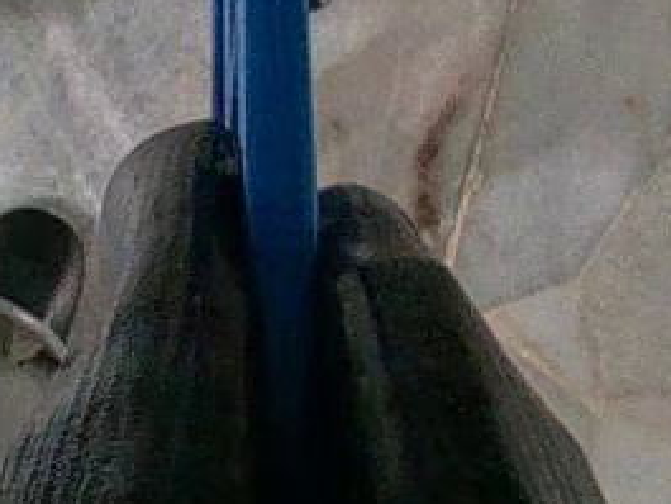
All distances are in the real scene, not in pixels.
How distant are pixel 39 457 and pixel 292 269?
0.93 inches

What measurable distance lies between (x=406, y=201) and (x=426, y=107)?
0.192 feet

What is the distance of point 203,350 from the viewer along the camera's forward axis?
65 mm

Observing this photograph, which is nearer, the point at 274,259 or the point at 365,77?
the point at 274,259

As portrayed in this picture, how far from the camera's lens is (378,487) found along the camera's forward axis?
0.204 feet

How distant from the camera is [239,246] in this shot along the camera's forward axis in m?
0.076

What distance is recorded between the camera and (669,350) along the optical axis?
0.693 meters

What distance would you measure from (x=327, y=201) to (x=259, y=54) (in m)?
0.016

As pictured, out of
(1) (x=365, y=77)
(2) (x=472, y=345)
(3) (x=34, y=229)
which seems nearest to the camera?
(2) (x=472, y=345)

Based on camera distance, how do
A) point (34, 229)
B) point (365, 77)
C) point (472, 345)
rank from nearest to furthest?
point (472, 345) → point (34, 229) → point (365, 77)

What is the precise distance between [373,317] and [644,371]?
0.652 m

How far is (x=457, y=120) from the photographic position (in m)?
0.642

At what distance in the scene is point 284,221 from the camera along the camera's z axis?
0.075m

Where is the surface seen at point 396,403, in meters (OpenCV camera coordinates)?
(0.004, 0.009, 0.065)

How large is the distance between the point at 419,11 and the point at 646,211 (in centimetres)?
19.3

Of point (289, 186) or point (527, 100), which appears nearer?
point (289, 186)

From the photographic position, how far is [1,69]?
1.895ft

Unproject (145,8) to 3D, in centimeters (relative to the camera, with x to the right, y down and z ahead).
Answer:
(-11.2, -14.4, 59.2)

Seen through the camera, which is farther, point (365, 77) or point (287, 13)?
point (365, 77)

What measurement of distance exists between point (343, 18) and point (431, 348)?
22.43 inches

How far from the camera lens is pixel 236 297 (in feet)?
0.234

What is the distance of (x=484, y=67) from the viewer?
643 mm

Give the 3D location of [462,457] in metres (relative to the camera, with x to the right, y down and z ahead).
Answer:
(0.007, 0.012, 0.063)
